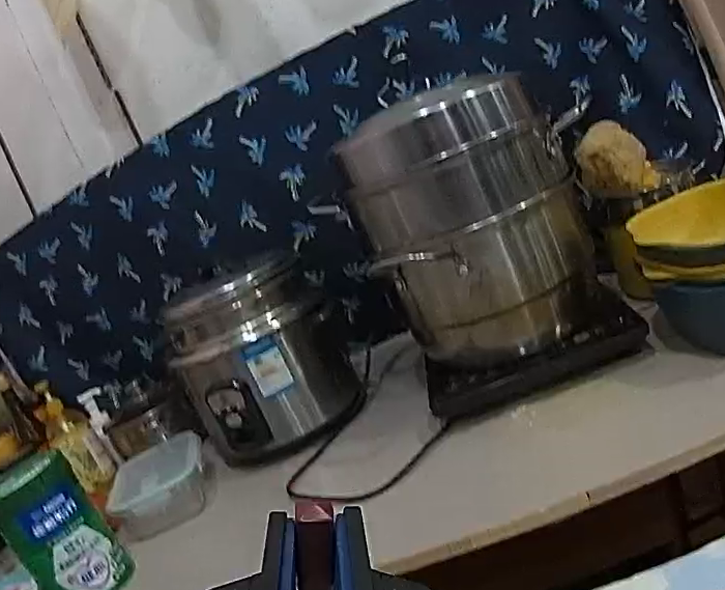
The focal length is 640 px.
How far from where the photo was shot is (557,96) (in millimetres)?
1007

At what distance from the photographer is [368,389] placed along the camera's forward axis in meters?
1.000

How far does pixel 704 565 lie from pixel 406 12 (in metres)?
0.906

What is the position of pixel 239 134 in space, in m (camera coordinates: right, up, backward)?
(-0.204, 0.276, -1.057)

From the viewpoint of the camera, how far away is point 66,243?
1.128 meters

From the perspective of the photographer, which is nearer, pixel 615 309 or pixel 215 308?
pixel 615 309

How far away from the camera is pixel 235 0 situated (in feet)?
3.662

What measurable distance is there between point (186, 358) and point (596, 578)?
612 mm

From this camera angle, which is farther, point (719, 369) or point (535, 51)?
point (535, 51)

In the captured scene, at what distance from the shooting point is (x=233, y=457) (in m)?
0.885

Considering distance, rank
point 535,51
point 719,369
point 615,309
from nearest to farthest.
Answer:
point 719,369 → point 615,309 → point 535,51

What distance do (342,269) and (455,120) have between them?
482mm

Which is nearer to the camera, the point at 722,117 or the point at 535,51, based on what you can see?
the point at 722,117

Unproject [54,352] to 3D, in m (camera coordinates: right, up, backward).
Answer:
(-0.627, -0.105, -1.203)

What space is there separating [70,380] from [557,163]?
1.012 m

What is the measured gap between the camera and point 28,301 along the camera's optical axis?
3.843 feet

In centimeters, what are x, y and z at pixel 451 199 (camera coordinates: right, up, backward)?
(9.6, 10.4, -68.9)

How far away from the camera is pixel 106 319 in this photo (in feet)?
3.861

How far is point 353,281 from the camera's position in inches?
44.44

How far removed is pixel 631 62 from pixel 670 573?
793 millimetres

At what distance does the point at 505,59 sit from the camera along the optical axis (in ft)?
3.313

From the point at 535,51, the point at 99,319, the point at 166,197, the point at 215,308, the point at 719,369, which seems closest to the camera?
the point at 719,369

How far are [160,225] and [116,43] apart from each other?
39.9 cm
